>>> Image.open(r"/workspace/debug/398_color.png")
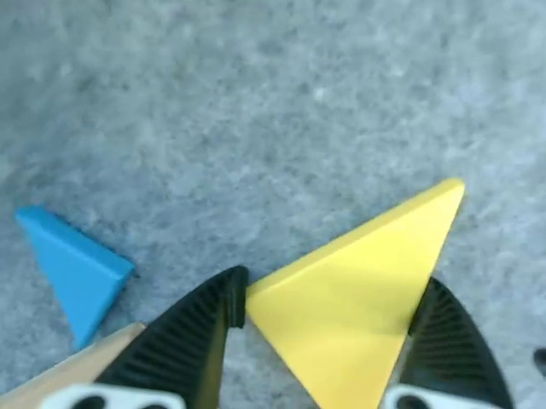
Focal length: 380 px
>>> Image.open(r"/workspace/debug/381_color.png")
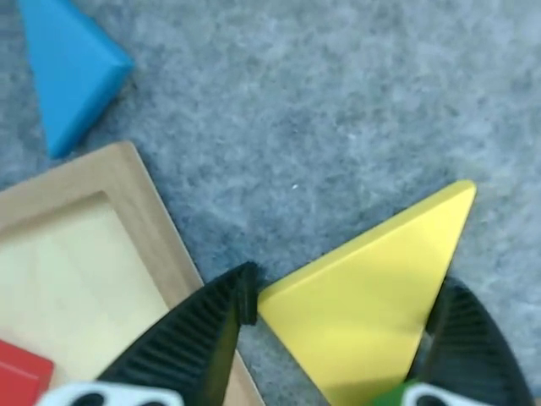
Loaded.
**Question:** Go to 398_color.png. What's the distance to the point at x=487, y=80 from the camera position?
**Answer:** 94mm.

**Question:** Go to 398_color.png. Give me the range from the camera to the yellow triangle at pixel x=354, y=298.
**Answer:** 108mm.

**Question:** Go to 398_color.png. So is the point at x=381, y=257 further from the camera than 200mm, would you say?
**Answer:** No.

